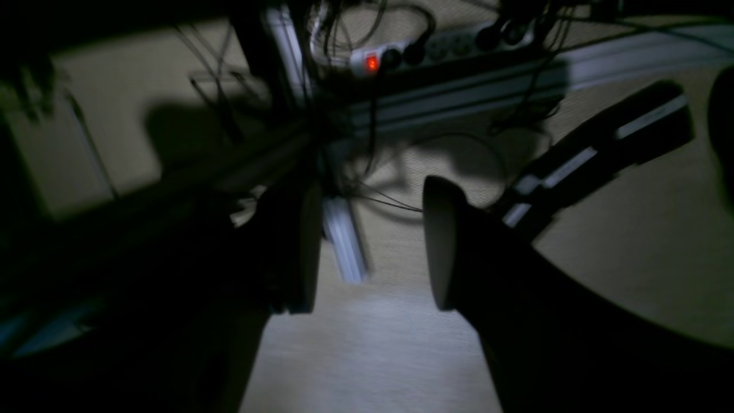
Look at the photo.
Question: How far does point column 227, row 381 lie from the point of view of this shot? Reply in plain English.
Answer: Estimated at 7.2 cm.

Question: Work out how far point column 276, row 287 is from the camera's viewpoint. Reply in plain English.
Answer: Depth: 8.9 cm.

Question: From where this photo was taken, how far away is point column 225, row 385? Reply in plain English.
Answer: 7.1 cm.

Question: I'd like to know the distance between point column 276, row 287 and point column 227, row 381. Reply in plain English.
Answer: I'd say 2.5 cm.

